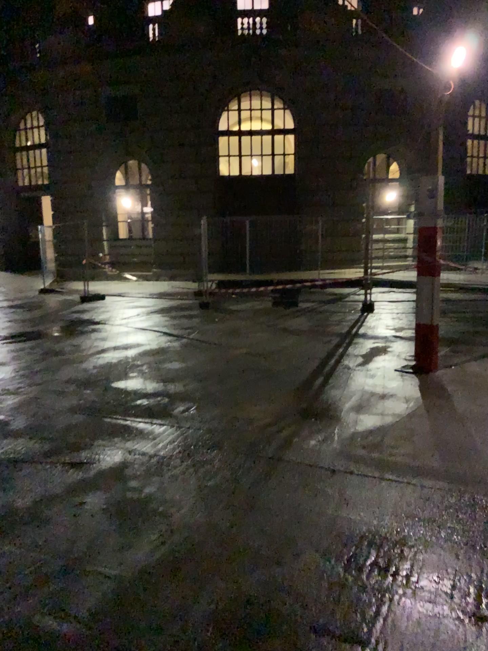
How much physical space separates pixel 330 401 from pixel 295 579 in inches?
96.8

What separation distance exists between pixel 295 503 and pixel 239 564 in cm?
61

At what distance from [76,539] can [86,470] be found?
0.77 metres

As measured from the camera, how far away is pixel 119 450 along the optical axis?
3570 millimetres

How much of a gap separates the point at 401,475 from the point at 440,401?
5.25 ft

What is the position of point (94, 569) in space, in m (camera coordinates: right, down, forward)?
(-0.62, 1.05, 2.27)

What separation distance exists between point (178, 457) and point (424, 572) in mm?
1680

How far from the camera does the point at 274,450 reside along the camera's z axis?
11.7 ft

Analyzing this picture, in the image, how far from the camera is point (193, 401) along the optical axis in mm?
4609

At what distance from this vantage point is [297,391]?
4.89 metres

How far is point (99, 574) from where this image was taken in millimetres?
2248

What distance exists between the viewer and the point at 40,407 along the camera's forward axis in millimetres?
4449

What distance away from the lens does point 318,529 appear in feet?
8.54

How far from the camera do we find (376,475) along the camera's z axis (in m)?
3.18

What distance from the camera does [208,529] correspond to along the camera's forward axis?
261 centimetres

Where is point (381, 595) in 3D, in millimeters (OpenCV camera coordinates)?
(544, 1087, 2131)

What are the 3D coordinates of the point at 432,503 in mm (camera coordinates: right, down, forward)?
(992, 971, 2842)
